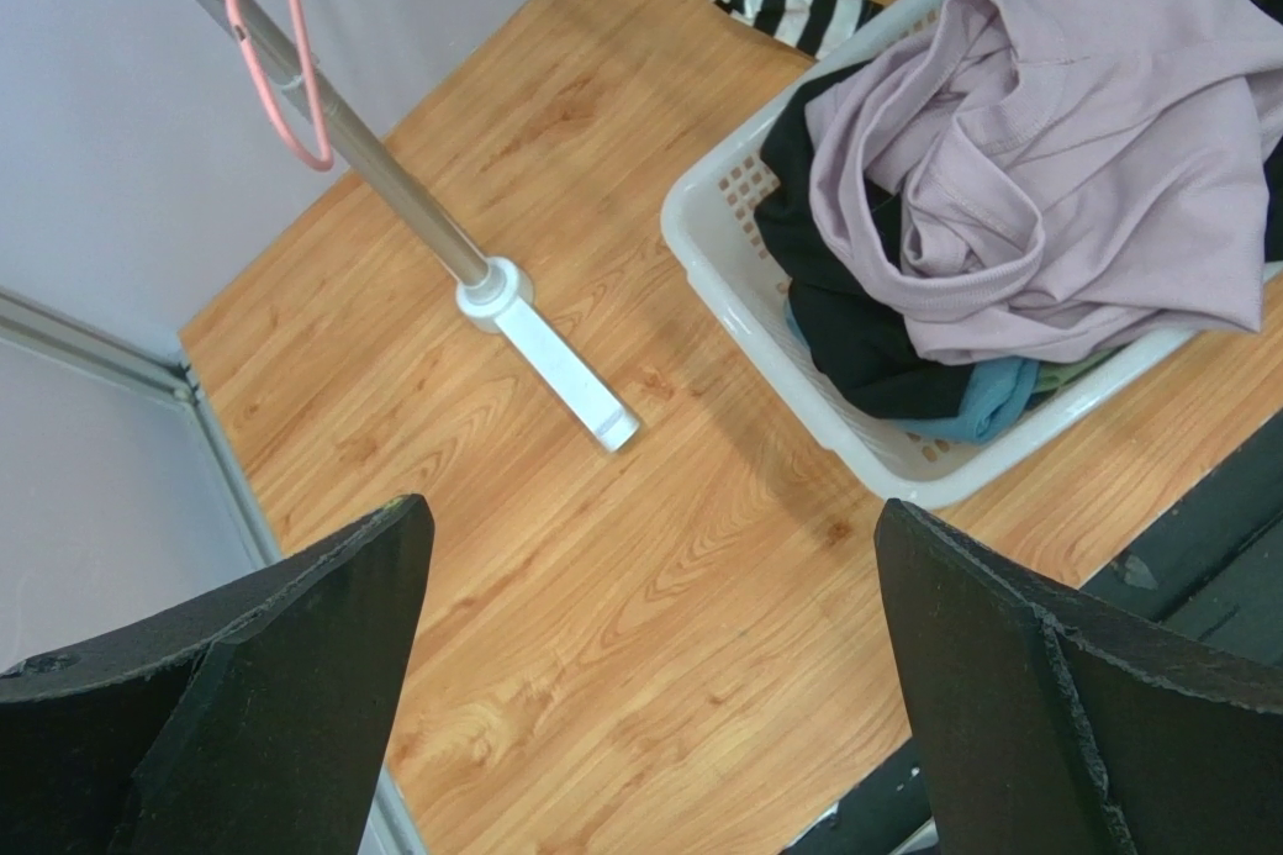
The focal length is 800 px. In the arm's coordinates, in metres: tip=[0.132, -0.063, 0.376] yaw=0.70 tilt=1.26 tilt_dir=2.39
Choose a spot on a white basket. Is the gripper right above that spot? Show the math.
White basket: pixel (912, 468)
Going straight down, the gripper lands at: (881, 663)
Gap right in the picture: about 0.032 m
Gap up in the picture: about 0.093 m
Picture right, in the arm's axes = (cos(yaw), sin(yaw)) = (cos(0.70), sin(0.70)) = (0.765, 0.644)
Picture up, in the arm's axes = (-sin(yaw), cos(yaw)) = (-0.644, 0.765)
Move = gap right * picture right + gap up * picture up = 0.032 * (0.765, 0.644) + 0.093 * (-0.644, 0.765) = (-0.035, 0.092) m
Target = tip + move = (0.132, -0.063) + (-0.035, 0.092) = (0.097, 0.029) m
Distance to move = sqrt((-0.035)^2 + 0.092^2) = 0.098 m
Lined up (within 0.02 m)? 0.098 >= 0.02, so no
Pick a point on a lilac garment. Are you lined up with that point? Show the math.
Lilac garment: pixel (1071, 119)
Going straight down, the gripper lands at: (881, 663)
Gap right in the picture: about 0.128 m
Gap up in the picture: about 0.241 m
Picture right, in the arm's axes = (cos(yaw), sin(yaw)) = (cos(0.70), sin(0.70)) = (0.765, 0.644)
Picture up, in the arm's axes = (-sin(yaw), cos(yaw)) = (-0.644, 0.765)
Move = gap right * picture right + gap up * picture up = 0.128 * (0.765, 0.644) + 0.241 * (-0.644, 0.765) = (-0.057, 0.267) m
Target = tip + move = (0.132, -0.063) + (-0.057, 0.267) = (0.075, 0.204) m
Distance to move = sqrt((-0.057)^2 + 0.267^2) = 0.273 m
Lined up (within 0.02 m)? 0.273 >= 0.02, so no
